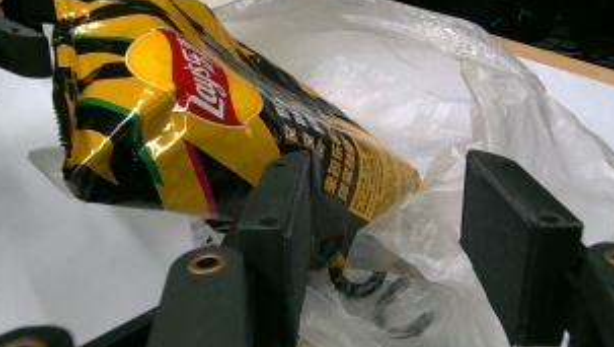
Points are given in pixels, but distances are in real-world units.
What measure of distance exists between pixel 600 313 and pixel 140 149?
4.19 inches

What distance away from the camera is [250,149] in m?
0.12

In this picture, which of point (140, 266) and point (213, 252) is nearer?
point (213, 252)

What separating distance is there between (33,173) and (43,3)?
0.17 metres

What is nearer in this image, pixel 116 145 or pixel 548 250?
pixel 548 250

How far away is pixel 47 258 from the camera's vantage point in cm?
30.5

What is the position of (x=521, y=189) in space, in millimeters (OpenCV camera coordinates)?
(40, 3, 79)

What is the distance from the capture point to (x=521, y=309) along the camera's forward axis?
72mm

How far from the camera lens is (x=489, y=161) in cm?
9.3

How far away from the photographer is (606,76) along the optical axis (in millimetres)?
392

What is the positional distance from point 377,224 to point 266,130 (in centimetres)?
8.3

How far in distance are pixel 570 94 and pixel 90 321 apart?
404 mm

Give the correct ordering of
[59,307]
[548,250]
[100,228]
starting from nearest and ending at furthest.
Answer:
[548,250], [59,307], [100,228]

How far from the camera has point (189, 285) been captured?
0.07m

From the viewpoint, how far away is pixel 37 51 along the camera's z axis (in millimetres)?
224

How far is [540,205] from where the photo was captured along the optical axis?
7.3 cm

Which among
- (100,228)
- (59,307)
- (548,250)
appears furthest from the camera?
(100,228)

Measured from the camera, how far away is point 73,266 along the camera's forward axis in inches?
11.67

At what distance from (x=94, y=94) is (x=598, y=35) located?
2032mm

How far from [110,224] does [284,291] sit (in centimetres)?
28.3

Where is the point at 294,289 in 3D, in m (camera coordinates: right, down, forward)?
(-0.002, 0.020, 0.077)

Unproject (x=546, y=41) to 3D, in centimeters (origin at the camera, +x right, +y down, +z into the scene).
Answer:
(101.8, -56.1, 176.0)

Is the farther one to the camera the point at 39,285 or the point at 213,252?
the point at 39,285
